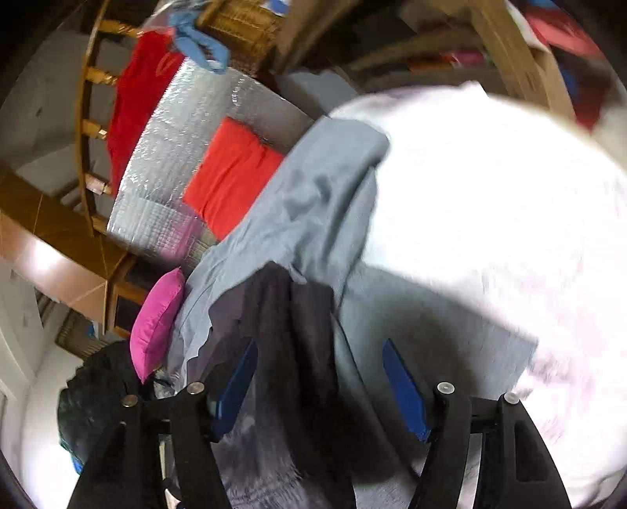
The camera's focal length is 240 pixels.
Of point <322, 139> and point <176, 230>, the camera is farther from point <176, 230>.
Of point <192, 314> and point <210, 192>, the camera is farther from point <210, 192>.
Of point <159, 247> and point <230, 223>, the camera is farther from point <159, 247>.
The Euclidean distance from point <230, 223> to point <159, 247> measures 0.550 meters.
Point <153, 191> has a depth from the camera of 0.850 meters.
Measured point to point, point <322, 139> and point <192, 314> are 0.631 meters apart.
